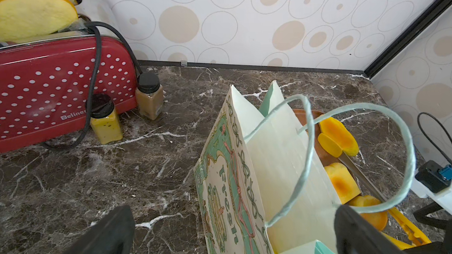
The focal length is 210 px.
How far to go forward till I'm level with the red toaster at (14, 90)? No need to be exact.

214 mm

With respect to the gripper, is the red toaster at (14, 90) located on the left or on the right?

Left

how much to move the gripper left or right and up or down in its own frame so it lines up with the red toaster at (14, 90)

316 mm left, 37 mm down

